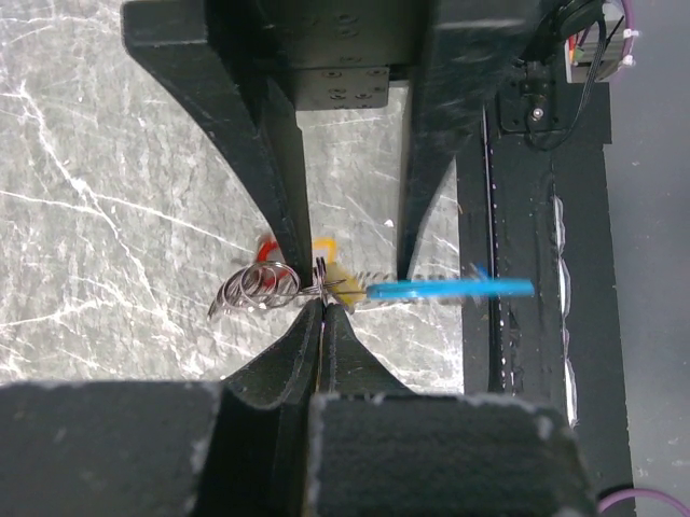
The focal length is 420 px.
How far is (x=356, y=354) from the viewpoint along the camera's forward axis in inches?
3.81

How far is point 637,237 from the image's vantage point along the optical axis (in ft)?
1.395

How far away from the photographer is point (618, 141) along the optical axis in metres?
0.433

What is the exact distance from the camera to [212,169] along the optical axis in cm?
47.5

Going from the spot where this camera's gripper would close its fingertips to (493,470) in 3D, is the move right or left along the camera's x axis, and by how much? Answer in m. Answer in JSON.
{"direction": "right", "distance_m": 0.017}

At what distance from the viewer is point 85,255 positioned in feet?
1.580

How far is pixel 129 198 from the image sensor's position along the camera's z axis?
0.481 metres

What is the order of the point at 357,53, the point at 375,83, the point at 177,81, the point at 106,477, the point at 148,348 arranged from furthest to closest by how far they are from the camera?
the point at 148,348, the point at 375,83, the point at 357,53, the point at 177,81, the point at 106,477

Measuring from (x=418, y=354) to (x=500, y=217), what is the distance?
6.62 inches

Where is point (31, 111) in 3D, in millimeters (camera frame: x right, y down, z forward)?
(-374, -180, 501)

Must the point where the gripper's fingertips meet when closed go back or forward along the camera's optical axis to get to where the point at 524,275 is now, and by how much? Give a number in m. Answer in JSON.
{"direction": "forward", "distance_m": 0.284}

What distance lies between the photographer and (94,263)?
0.480m

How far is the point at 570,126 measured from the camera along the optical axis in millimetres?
436

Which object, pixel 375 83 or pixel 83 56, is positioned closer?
pixel 375 83

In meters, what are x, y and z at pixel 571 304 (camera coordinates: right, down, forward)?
(0.232, 0.044, 0.425)

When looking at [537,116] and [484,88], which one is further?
[537,116]

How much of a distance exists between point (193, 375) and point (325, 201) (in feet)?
0.780

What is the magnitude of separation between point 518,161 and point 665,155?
0.486 ft

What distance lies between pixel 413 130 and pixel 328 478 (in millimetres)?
108

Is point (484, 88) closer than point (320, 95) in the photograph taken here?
Yes

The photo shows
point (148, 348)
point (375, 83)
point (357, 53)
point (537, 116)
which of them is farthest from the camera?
point (148, 348)

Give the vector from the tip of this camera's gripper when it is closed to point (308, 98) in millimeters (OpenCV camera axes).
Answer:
(-8, -82, 18)

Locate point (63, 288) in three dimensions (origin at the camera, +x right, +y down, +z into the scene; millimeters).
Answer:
(-323, 31, 481)

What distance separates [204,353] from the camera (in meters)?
0.460

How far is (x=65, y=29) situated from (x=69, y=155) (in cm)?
15.7

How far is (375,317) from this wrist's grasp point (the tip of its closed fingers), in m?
0.302

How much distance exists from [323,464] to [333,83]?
0.143 meters
